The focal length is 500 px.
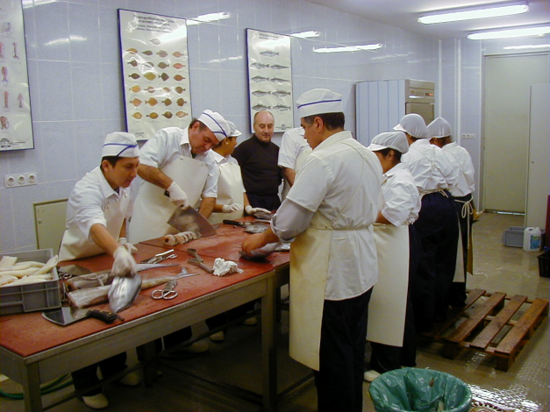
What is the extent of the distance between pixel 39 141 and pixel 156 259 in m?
1.52

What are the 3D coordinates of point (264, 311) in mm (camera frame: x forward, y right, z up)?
(2613, -55, -550)

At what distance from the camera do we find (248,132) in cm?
531

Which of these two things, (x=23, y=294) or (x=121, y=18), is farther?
(x=121, y=18)

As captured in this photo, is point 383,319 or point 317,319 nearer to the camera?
point 317,319

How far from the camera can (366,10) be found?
6602mm

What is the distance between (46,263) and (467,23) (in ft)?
23.4

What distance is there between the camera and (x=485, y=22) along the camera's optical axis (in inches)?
293

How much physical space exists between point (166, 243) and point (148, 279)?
0.71 m

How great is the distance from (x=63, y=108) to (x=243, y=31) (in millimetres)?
2200

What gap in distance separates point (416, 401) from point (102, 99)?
3.08 metres

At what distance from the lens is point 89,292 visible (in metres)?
2.08

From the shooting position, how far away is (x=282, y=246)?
3016mm

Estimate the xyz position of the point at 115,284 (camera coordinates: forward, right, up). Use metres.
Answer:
(2.10, -0.67, -0.33)

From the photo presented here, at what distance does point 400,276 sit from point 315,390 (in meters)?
0.89

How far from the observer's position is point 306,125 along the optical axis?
8.29 feet

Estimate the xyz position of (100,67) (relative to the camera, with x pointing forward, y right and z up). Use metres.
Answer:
(3.88, -1.35, 1.07)

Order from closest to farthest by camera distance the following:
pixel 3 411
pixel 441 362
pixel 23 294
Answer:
pixel 23 294, pixel 3 411, pixel 441 362

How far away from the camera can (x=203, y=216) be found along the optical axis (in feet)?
11.9

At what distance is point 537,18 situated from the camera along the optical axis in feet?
24.2

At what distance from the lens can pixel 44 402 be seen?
299cm

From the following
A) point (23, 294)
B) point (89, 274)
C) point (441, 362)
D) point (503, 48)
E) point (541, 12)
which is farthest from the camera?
point (503, 48)

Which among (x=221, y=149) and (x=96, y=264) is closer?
(x=96, y=264)
